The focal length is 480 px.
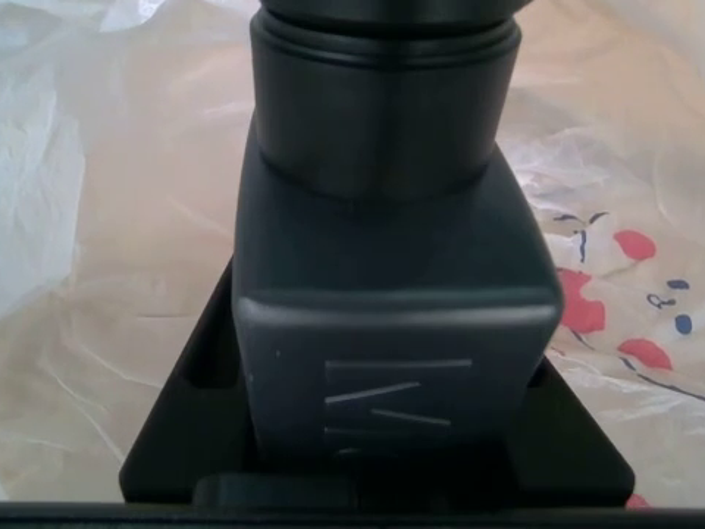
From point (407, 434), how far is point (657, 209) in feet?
0.60

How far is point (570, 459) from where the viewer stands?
0.233ft

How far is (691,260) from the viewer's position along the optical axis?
0.19 meters

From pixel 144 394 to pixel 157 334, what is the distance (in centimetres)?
2.0

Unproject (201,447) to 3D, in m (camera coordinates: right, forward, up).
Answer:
(-0.022, 0.068, -0.026)

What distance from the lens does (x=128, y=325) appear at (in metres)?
0.14

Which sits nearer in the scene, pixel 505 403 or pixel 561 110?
pixel 505 403

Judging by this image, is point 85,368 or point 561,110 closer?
point 85,368

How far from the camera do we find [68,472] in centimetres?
11.6

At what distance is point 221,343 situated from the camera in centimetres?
8.4

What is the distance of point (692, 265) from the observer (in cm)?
19.1

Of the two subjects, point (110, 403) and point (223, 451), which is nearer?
point (223, 451)

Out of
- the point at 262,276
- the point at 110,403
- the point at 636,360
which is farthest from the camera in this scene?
the point at 636,360

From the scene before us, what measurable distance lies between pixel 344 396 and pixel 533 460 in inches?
1.20

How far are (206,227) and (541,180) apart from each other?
0.14 metres

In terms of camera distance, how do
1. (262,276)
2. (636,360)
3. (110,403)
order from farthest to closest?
1. (636,360)
2. (110,403)
3. (262,276)

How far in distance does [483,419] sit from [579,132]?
0.18 metres

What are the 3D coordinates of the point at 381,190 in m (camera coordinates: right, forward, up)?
(0.003, 0.061, 0.009)

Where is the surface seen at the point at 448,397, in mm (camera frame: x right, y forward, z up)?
(12, 62, -17)

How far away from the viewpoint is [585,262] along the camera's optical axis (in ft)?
0.63

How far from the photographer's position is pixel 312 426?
0.07 metres

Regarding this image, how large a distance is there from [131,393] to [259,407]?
90 mm

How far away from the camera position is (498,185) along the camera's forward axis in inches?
2.64
